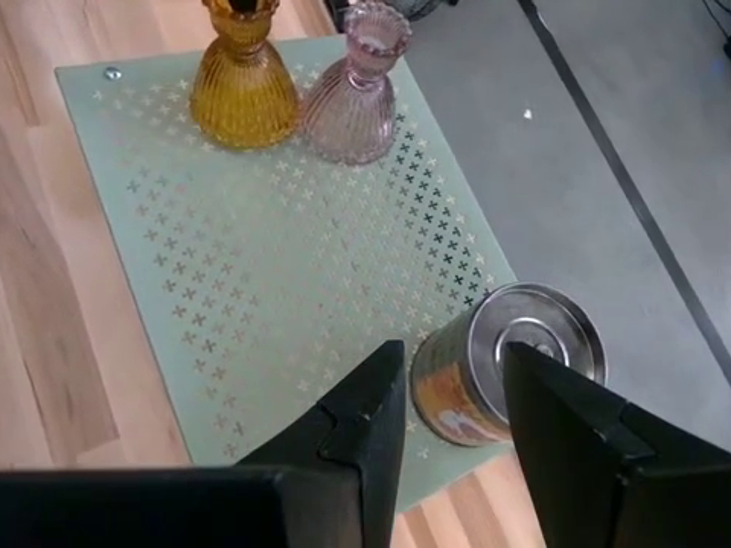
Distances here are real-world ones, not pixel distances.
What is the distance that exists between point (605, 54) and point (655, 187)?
0.642 meters

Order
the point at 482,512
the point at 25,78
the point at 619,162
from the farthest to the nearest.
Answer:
the point at 619,162 > the point at 25,78 > the point at 482,512

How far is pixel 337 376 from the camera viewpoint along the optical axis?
290 millimetres

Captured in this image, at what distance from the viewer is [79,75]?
0.315m

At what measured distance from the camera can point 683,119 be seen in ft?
6.485

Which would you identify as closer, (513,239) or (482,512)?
(482,512)

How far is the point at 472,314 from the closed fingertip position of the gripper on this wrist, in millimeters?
125

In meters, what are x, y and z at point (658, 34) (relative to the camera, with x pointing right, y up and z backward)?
(1.354, 1.111, -2.135)

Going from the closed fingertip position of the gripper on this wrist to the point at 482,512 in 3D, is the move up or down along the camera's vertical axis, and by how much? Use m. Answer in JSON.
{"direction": "down", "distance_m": 0.194}

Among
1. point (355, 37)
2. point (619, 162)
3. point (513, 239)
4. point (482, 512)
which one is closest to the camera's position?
point (355, 37)

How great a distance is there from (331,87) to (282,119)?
3.8 cm

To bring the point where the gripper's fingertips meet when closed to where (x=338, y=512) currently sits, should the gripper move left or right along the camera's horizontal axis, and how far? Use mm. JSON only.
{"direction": "left", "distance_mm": 24}

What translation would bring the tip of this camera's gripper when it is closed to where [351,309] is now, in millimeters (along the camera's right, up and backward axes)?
(-30, -3, -198)

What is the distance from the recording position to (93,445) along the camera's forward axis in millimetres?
384

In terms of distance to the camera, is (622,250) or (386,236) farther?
(622,250)

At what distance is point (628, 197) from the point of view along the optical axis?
1751 mm

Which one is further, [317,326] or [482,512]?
[482,512]

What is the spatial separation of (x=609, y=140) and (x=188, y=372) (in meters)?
1.955

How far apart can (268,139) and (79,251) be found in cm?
21.3

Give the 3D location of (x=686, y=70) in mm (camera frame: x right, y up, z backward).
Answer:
(1461, 930, -2095)

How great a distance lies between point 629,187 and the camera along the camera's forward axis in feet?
5.800

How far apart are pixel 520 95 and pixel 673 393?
3.869 feet

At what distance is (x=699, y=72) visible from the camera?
2.116 m

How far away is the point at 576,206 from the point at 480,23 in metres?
0.810

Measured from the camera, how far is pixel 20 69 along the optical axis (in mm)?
468

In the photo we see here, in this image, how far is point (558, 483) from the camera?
0.244ft

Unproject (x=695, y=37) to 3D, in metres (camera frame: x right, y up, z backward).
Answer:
(1.580, 1.139, -2.196)
